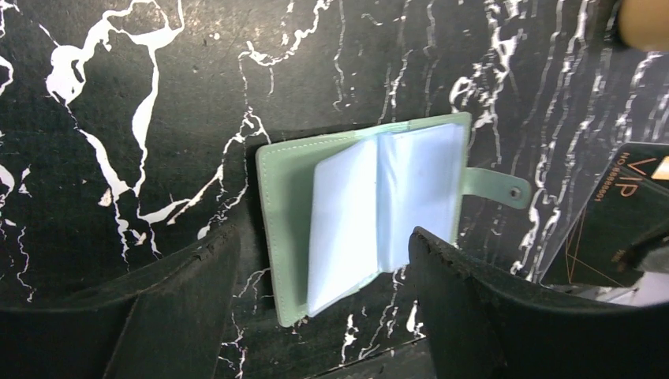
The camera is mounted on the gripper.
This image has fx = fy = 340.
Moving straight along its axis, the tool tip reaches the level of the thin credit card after 1 cm.
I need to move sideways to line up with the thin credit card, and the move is 14 cm to the right.
